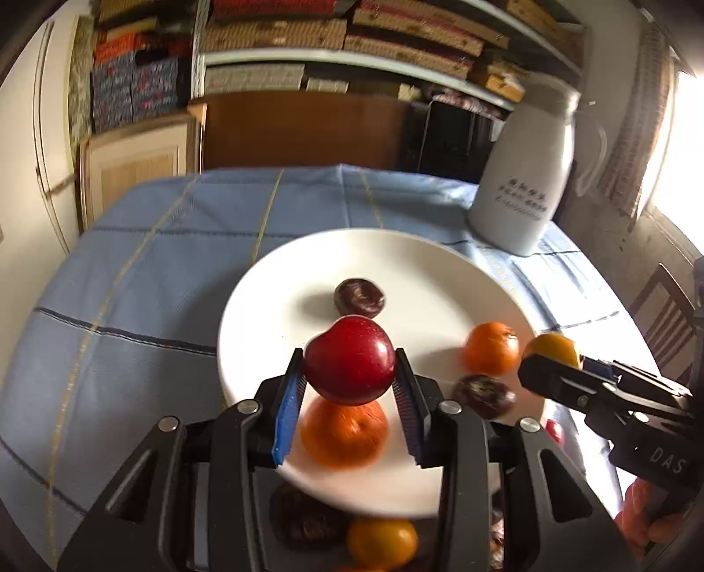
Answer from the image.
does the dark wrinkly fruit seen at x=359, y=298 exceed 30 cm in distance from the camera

no

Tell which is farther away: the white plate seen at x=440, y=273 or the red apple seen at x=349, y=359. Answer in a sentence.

Of the white plate seen at x=440, y=273 and the red apple seen at x=349, y=359, the one sitting further away is the white plate.

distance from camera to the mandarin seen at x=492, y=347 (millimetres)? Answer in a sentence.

The mandarin seen at x=492, y=347 appears at a camera distance of 177 mm.

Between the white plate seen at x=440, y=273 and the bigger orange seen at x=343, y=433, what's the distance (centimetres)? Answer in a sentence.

The straight-line distance between the white plate seen at x=440, y=273 and the bigger orange seen at x=343, y=433 is 20.2 cm.

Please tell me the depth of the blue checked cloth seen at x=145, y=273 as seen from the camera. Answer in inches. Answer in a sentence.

From where the picture was taken, the blue checked cloth seen at x=145, y=273 is about 9.2 in away.

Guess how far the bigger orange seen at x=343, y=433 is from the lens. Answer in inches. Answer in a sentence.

The bigger orange seen at x=343, y=433 sits 4.6 in from the camera.

